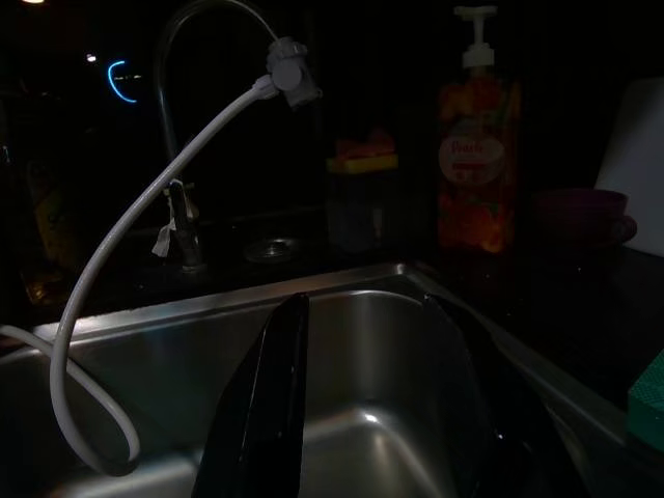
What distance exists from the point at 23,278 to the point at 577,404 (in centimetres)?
51.3

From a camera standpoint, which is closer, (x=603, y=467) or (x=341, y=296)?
(x=603, y=467)

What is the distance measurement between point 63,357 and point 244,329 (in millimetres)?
185

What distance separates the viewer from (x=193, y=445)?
481 millimetres

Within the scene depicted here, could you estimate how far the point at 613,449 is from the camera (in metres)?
0.246

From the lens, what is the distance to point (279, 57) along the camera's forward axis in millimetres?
371

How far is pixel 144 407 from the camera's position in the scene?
0.457m

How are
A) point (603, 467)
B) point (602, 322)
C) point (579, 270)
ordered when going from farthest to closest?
point (579, 270), point (602, 322), point (603, 467)

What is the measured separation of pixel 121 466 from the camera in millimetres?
344

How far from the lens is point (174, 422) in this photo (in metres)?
0.471

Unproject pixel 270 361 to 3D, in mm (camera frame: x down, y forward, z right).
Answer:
(21, 76, -10)

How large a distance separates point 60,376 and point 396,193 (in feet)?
1.287

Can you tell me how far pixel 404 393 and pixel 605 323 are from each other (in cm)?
22.8

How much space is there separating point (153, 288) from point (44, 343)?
0.114 metres

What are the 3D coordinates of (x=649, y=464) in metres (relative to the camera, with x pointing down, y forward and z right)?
(0.120, 0.229, 0.177)

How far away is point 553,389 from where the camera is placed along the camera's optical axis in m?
0.295

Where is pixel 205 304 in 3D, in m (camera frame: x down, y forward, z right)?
(0.066, 0.467, -0.136)

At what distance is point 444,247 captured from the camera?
514 millimetres

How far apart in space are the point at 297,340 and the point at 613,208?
46.0cm

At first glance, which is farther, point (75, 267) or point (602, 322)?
point (75, 267)

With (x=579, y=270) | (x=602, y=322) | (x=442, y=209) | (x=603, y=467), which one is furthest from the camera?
(x=442, y=209)

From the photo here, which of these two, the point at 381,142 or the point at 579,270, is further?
the point at 381,142

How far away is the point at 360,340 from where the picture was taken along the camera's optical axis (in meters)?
0.493
